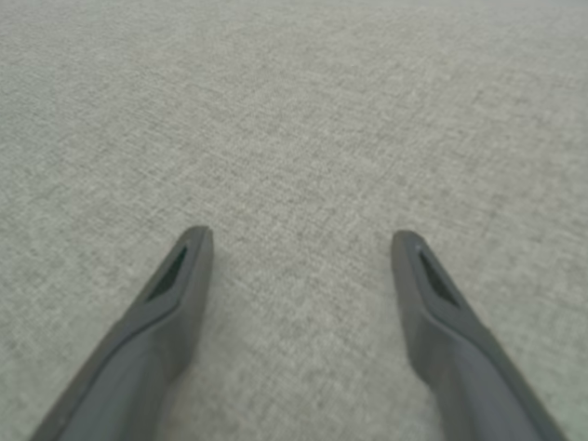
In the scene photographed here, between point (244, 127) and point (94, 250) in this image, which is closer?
point (94, 250)

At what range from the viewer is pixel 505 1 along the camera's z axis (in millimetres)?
210

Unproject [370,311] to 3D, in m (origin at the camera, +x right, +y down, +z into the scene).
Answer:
(0.016, 0.019, 0.095)

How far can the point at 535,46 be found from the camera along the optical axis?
17.1 cm

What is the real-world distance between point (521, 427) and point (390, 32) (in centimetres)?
17.3

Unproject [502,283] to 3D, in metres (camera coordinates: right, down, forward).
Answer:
(0.045, 0.013, 0.096)

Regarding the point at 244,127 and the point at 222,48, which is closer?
the point at 244,127

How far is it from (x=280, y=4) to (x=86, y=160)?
0.142 m

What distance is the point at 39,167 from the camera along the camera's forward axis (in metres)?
0.142

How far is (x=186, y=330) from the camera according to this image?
0.086 m

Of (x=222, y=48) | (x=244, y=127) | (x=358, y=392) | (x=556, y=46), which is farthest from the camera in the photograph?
(x=222, y=48)

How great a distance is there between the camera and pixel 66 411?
0.063 metres

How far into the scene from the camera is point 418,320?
0.083 m

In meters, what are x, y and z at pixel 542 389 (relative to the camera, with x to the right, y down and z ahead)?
(0.045, 0.030, 0.080)

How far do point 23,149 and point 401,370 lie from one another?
136 mm

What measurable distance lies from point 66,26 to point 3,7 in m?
0.070

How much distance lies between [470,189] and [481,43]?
9.3 cm

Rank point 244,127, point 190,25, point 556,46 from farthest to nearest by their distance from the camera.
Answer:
point 190,25
point 556,46
point 244,127

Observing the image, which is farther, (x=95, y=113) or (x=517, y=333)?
(x=95, y=113)

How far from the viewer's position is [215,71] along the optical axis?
177 millimetres

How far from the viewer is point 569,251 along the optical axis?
0.100 m

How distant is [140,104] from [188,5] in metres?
0.111

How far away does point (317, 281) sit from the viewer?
102mm
